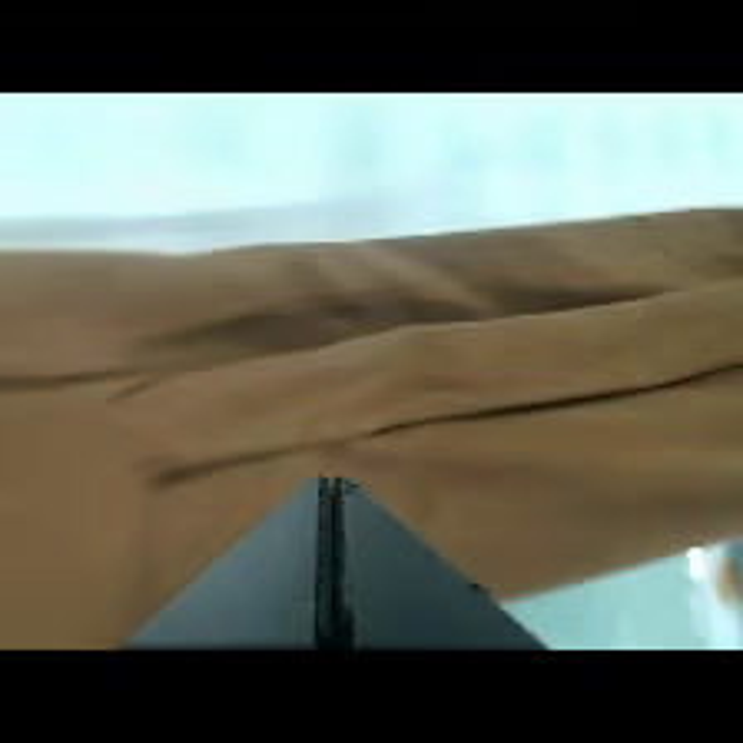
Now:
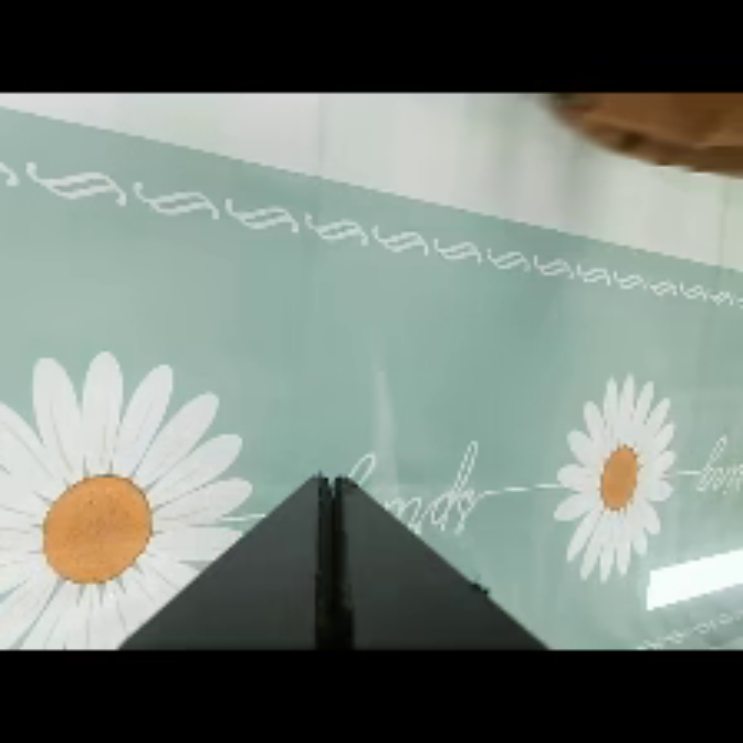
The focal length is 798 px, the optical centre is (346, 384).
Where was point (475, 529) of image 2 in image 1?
out of view
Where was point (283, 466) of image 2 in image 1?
out of view
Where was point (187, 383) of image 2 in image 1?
out of view
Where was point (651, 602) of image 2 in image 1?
out of view
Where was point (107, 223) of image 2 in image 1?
out of view
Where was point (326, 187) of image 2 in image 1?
out of view
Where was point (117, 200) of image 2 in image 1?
out of view
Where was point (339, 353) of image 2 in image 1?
out of view
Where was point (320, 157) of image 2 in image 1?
out of view
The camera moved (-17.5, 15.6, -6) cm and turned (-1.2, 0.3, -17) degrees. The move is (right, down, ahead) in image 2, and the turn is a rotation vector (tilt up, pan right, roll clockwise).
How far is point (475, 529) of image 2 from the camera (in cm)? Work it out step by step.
Same point in image 1: out of view, so can't triangulate
Depth by eye ~ 39.4 cm
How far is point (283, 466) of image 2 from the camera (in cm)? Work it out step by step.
Same point in image 1: out of view, so can't triangulate
Depth by eye ~ 31.7 cm
